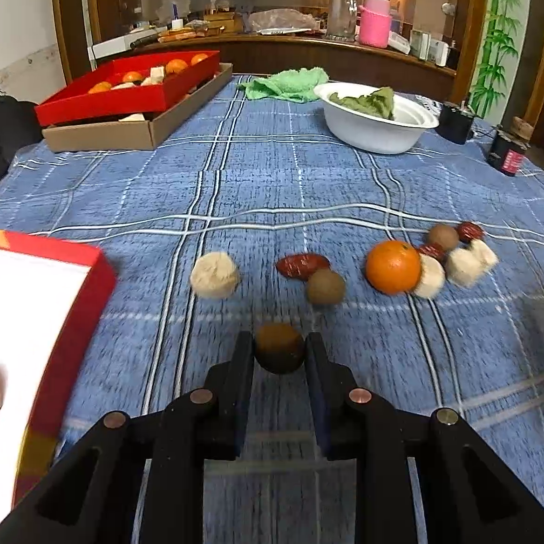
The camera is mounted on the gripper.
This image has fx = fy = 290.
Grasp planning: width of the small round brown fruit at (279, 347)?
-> 20mm.
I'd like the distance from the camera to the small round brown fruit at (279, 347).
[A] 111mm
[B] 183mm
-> [A] 111mm
